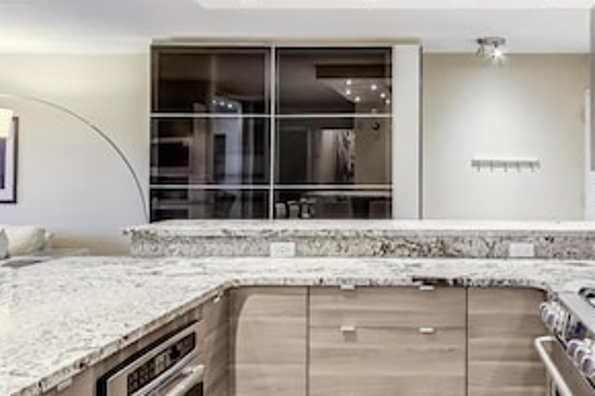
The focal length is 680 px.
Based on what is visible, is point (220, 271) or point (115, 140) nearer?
point (220, 271)

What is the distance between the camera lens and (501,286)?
8.31ft

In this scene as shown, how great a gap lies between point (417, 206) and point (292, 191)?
104 cm

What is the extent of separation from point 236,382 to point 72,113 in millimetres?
4484

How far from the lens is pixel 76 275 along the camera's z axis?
109 inches

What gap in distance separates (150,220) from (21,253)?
1.08 meters

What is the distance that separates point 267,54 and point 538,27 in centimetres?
216

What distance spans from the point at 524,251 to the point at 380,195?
245 centimetres

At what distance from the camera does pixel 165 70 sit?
19.2 feet

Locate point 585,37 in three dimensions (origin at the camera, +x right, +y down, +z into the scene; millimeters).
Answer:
(2245, -1245, 5096)

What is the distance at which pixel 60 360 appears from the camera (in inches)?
57.9

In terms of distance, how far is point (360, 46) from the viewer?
5530 millimetres

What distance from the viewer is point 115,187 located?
6554 millimetres

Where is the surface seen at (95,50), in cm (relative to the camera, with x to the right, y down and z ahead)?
(-178, -131, 644)

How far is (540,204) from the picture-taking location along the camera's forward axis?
5.95 m

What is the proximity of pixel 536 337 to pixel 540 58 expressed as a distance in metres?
4.04

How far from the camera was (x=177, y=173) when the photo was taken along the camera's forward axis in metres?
5.93

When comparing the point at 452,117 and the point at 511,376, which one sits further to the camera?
the point at 452,117

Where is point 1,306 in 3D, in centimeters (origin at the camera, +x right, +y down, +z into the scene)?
(-86, 32, 210)

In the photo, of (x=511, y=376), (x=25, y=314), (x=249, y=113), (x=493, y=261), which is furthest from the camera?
(x=249, y=113)

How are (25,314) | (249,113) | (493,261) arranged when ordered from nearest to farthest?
1. (25,314)
2. (493,261)
3. (249,113)
